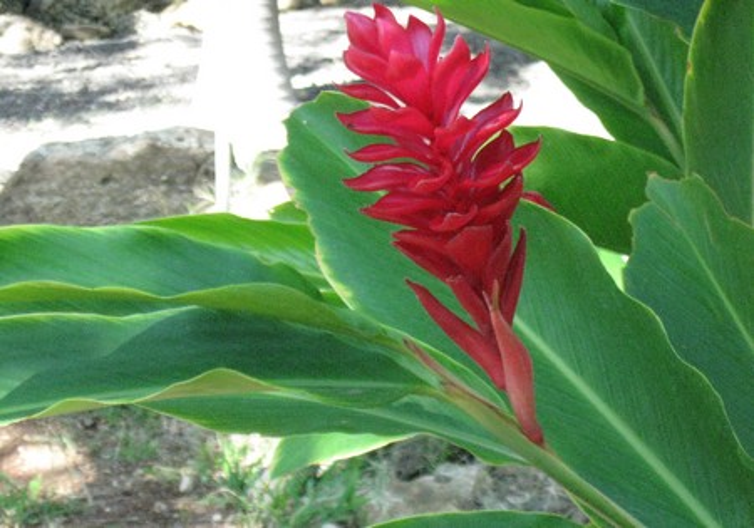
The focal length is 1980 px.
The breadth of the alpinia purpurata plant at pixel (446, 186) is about 63 mm.
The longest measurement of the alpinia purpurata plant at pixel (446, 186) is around 160 mm.
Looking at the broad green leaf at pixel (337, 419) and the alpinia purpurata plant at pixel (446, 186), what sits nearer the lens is the alpinia purpurata plant.
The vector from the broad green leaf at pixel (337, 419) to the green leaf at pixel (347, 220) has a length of 97 mm.
